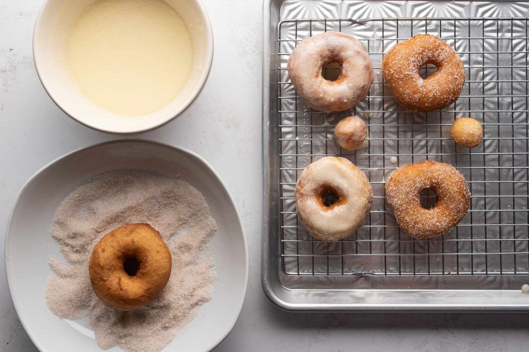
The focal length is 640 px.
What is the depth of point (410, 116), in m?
0.669
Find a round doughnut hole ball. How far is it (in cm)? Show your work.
Pixel: (467, 132)
Edge pixels: (452, 125), (482, 139)
Span in the image = sqrt((482 - 452)^2 + (139 - 125)^2) = 33 px
Physical span: about 3.3 cm
Distance = focal length * physical span / span in the image = 640 * 3.3 / 33 = 64.0 cm
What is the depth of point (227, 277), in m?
0.655
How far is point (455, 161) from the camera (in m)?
0.669
